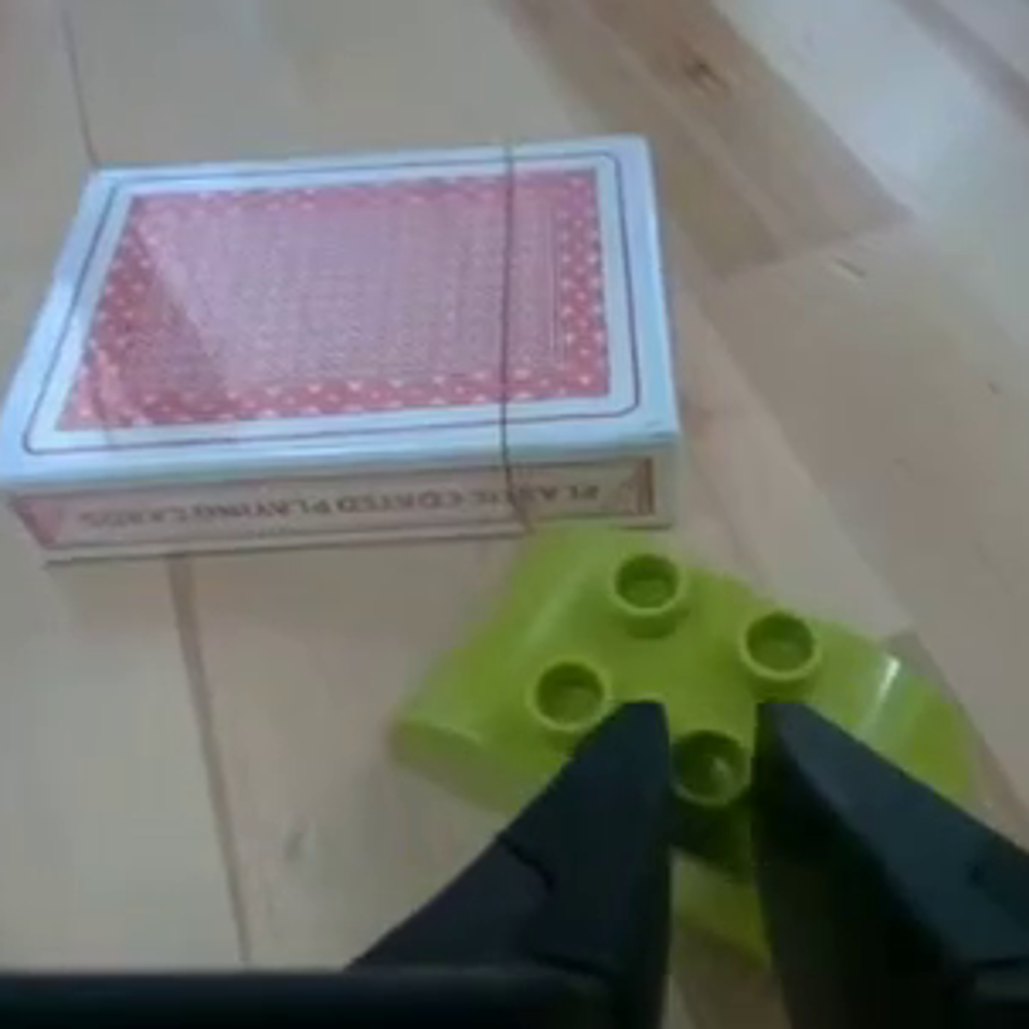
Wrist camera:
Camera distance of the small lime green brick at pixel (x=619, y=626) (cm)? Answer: Somewhere near 12.2 centimetres.
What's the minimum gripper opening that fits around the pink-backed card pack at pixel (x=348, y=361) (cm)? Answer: 9.1 centimetres wide.
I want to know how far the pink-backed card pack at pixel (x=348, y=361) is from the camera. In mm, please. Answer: That's 153 millimetres.
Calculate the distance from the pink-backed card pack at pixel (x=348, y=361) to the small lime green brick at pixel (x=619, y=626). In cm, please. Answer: My estimate is 6.0 centimetres.
